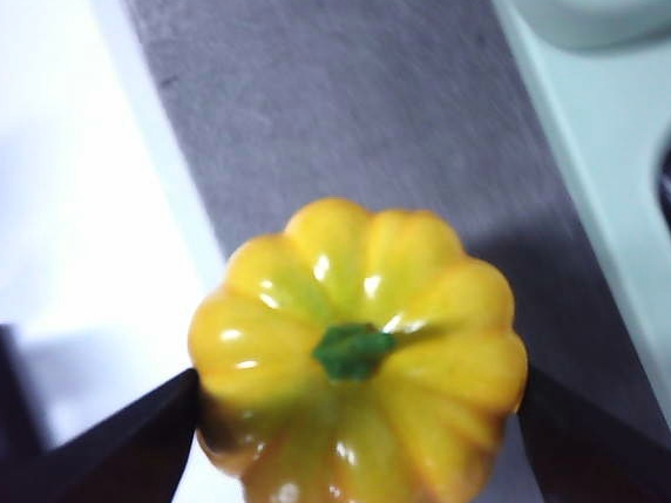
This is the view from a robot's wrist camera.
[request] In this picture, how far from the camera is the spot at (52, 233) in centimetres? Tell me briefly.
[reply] Maybe 27cm.
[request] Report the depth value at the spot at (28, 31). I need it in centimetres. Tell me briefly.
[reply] About 27cm.
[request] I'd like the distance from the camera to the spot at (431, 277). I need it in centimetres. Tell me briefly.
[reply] Close to 11cm.
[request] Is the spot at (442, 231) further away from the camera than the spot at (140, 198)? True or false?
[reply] False
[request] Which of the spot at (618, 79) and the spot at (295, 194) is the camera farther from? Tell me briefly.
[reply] The spot at (295, 194) is more distant.
